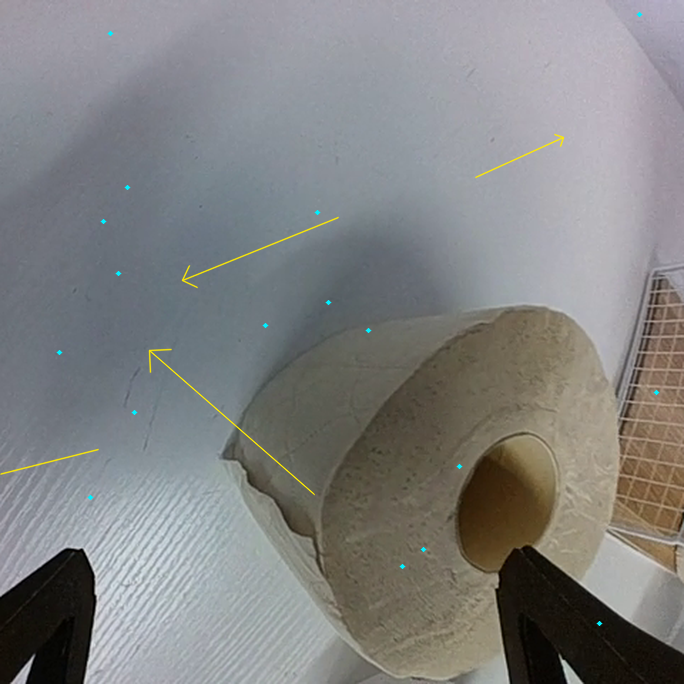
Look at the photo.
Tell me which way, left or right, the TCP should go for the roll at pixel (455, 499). right
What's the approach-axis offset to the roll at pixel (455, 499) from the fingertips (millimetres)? 25 mm
